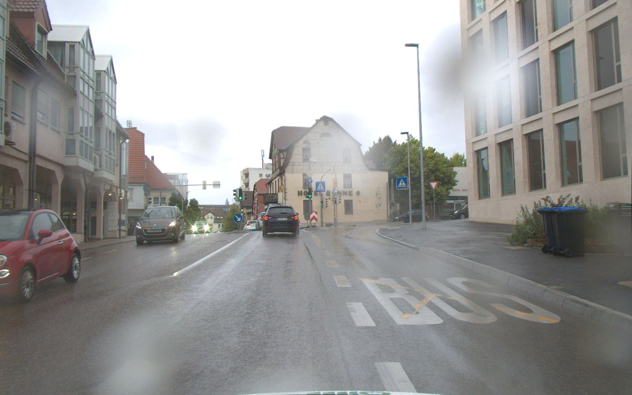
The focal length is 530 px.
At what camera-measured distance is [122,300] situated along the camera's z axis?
8.63 m

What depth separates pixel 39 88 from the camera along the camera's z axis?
69.5ft

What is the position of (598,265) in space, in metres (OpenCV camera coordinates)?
(5.38, 1.32, 10.33)

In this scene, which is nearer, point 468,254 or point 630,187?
point 468,254

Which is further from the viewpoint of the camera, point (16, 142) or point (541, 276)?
point (16, 142)

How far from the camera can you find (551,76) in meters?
28.3

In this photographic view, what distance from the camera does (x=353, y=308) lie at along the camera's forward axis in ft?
24.7

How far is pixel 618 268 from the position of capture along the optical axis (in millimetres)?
9894

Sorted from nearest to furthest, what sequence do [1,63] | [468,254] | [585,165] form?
[468,254], [1,63], [585,165]

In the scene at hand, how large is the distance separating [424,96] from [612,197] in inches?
572

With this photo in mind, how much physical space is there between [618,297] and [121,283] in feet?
28.5

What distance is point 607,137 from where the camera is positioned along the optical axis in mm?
24867

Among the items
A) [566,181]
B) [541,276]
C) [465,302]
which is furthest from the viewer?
[566,181]

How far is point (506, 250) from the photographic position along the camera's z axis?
13698 mm

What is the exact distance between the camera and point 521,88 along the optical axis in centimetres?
3097

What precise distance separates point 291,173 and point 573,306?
56509 mm

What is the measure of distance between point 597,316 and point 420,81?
24989mm

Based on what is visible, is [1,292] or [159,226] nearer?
[1,292]

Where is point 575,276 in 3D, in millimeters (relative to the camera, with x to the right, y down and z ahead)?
(4397, 1348, 9183)

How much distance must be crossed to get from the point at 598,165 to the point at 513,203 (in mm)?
6852

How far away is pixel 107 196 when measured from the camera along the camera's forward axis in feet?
109

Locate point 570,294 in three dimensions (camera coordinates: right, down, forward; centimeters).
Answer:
(365, 139, 777)

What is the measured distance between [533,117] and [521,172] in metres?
3.11
